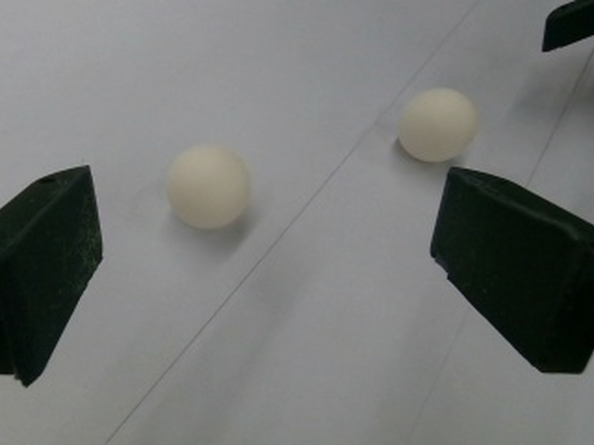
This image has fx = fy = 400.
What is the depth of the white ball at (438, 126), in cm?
20.8
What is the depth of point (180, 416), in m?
0.157
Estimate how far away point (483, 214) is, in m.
0.084
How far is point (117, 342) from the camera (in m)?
0.171
